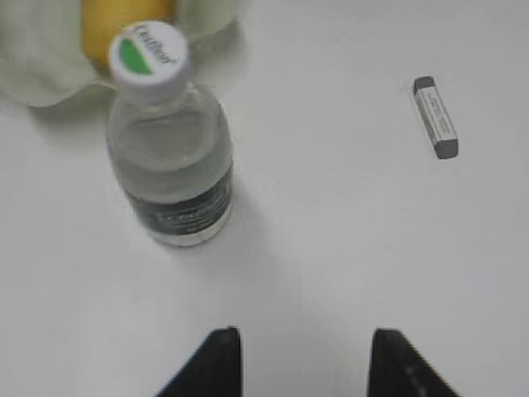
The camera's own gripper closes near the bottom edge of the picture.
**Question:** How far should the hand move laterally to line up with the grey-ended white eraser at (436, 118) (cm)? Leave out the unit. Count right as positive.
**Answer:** 10

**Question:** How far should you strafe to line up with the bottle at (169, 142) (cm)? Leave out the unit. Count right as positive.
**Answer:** -6

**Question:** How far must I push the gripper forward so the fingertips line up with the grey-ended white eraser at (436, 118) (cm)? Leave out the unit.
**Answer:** 31

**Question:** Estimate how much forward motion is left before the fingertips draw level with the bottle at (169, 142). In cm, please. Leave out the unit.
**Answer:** 16

